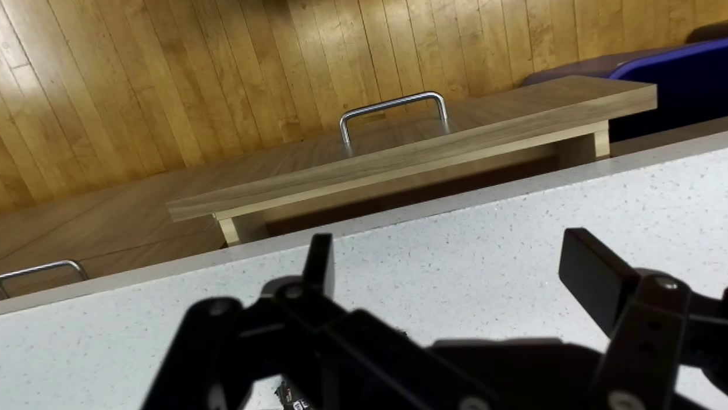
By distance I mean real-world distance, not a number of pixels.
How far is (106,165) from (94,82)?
222 millimetres

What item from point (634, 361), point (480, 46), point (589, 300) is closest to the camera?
point (634, 361)

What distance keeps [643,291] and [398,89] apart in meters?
1.062

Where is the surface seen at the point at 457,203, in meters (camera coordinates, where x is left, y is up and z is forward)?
(-0.076, 0.001, 0.348)

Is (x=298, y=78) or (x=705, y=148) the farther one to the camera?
(x=298, y=78)

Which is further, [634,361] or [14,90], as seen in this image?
[14,90]

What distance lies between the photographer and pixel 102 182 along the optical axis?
122.4 centimetres

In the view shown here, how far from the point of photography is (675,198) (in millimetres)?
330

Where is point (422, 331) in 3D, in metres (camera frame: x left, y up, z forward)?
(-0.051, -0.111, 0.372)

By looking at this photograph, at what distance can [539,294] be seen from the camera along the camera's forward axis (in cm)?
36.0

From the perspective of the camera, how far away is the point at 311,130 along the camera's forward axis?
1.158m

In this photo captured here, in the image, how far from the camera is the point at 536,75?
107.4cm

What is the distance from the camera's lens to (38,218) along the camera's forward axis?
0.949 m

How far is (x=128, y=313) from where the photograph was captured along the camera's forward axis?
36.1cm

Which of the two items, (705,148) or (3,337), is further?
(3,337)

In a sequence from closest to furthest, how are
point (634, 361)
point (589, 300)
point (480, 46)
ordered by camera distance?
point (634, 361) < point (589, 300) < point (480, 46)

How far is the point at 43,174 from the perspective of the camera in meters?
1.225

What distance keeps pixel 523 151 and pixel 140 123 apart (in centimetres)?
106.0

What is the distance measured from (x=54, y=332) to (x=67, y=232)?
17.78 inches

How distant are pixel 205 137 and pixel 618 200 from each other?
1.066m

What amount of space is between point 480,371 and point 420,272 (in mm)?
266

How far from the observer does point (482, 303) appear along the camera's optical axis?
14.30 inches

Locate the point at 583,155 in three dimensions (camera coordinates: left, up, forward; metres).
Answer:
(-0.210, 0.047, 0.407)
